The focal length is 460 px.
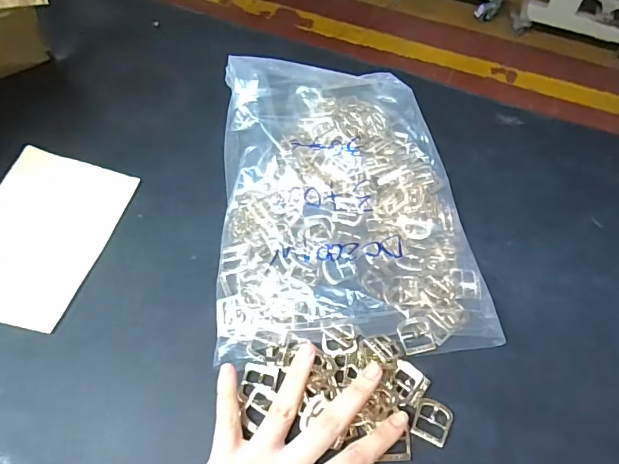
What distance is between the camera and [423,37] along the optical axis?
1867 mm

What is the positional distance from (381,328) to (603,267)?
0.652 ft

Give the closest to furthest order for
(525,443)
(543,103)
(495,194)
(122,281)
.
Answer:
(525,443), (122,281), (495,194), (543,103)

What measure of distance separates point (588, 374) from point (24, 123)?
534 mm

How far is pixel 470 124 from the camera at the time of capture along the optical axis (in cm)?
47.0

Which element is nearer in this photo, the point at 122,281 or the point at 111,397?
the point at 111,397

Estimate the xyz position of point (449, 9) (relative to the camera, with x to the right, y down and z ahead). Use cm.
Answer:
(55.7, -88.0, 178.4)

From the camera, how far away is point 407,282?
360 mm

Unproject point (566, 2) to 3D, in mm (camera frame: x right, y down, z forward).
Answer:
(916, -818, 1581)

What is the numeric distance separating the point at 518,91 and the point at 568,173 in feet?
4.43

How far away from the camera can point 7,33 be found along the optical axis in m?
0.47

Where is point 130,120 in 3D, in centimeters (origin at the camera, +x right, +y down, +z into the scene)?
(-17.6, -11.1, 46.8)

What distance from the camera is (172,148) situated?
1.464ft

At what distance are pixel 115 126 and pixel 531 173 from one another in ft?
1.33

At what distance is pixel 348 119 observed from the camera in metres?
0.45

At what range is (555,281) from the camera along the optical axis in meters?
0.37

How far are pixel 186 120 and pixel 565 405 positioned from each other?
0.41 meters

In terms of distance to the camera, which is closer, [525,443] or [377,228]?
[525,443]

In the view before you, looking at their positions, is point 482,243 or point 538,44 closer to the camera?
point 482,243

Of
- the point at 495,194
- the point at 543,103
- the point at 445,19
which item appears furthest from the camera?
the point at 445,19

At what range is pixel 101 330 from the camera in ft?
1.15

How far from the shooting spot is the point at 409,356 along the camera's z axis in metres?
0.33
